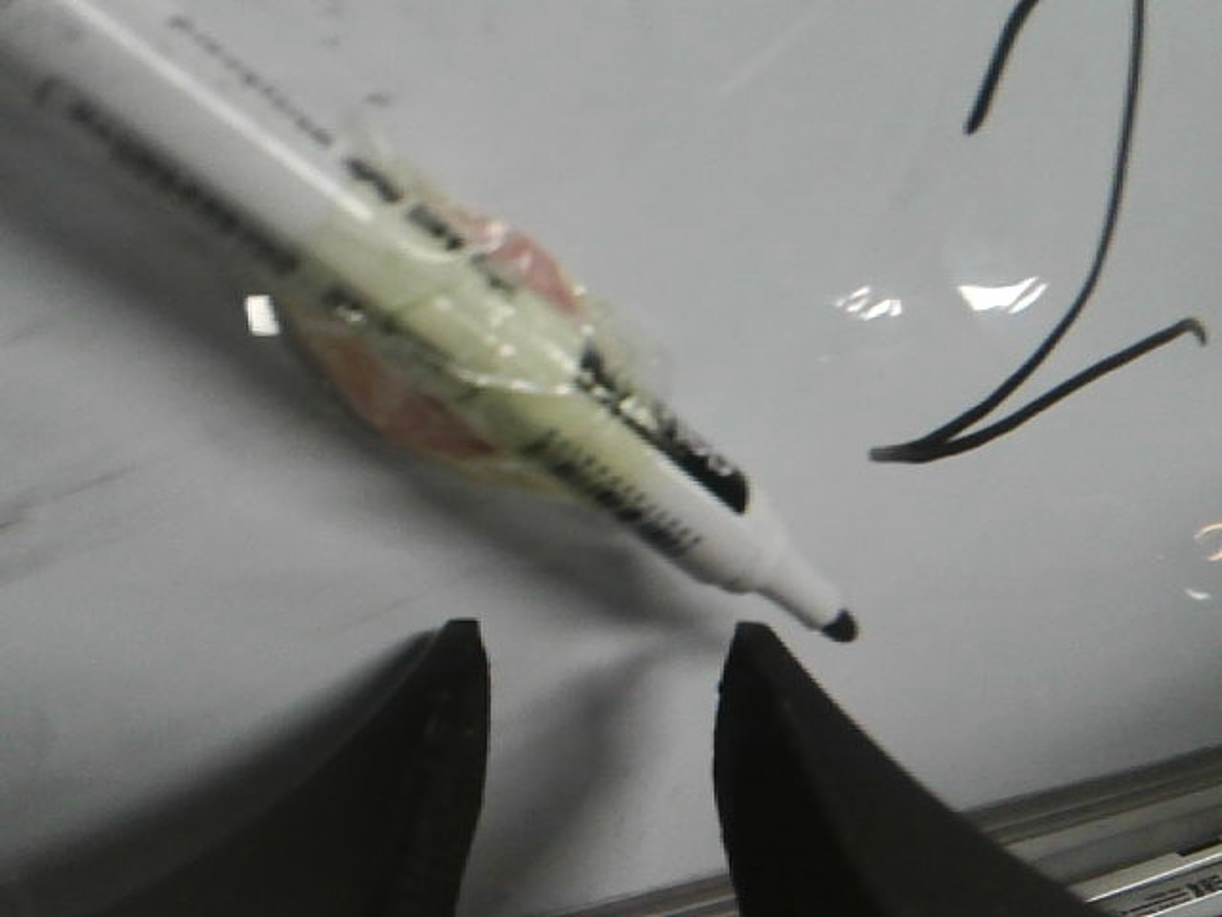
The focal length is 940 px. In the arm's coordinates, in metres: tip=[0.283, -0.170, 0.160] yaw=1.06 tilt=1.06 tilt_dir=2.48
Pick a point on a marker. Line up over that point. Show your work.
Marker: pixel (417, 300)
Where the gripper would land: (582, 721)
Error right in the picture ≈ -0.033 m
Error up in the picture ≈ 0.017 m
Picture right, in the arm's axes = (cos(yaw), sin(yaw)) = (cos(1.06), sin(1.06)) = (0.489, 0.872)
Picture up, in the arm's axes = (-sin(yaw), cos(yaw)) = (-0.872, 0.489)
Move = error right · picture right + error up · picture up = -0.033 · (0.489, 0.872) + 0.017 · (-0.872, 0.489) = (-0.031, -0.020) m
New position = tip + move = (0.283, -0.170) + (-0.031, -0.020) = (0.252, -0.190) m
Distance to move = √((-0.031)² + (-0.020)²) = 0.037 m
Lined up before moving (within 0.02 m)? 0.037 ≥ 0.02, so no
